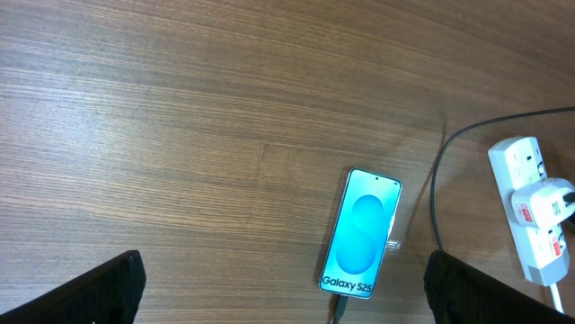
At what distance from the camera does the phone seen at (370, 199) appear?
13.4 inches from the camera.
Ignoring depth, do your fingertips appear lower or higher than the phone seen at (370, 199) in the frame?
The fingertips are lower in the frame.
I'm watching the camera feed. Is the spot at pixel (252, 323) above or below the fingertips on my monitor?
In the shot, the spot at pixel (252, 323) is below the fingertips.
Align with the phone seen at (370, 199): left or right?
Right!
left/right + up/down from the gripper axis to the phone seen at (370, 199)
The gripper should go 3.8 inches to the right and 4.6 inches down.
